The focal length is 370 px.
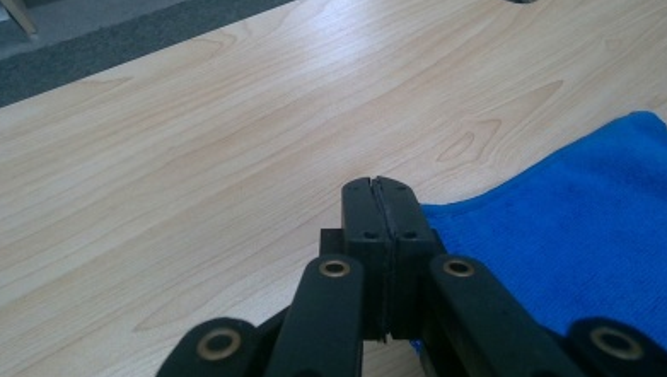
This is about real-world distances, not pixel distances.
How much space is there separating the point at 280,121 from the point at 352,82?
0.062 m

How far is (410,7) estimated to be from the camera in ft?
1.042

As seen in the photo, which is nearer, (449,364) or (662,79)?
(449,364)

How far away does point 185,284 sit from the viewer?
193 millimetres

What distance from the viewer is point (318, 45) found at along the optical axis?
0.288 meters

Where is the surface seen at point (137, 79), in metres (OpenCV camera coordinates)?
(-0.139, -0.078, 0.262)

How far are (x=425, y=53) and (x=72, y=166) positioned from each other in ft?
0.844

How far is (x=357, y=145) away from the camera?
9.53 inches

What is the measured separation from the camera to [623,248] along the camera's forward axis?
0.694 ft

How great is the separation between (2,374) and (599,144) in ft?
1.164

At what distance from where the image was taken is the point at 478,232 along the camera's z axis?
0.213 meters

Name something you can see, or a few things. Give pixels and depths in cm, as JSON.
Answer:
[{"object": "cloth", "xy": [587, 239], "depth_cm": 21.4}]

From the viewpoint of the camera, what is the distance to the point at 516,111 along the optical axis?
0.865 feet

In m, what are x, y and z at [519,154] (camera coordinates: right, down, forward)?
(0.124, -0.023, 0.245)

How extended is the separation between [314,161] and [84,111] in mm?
158

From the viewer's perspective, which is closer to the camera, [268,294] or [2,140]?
[268,294]

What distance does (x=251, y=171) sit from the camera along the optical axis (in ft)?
0.750

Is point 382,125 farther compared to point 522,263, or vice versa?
point 382,125
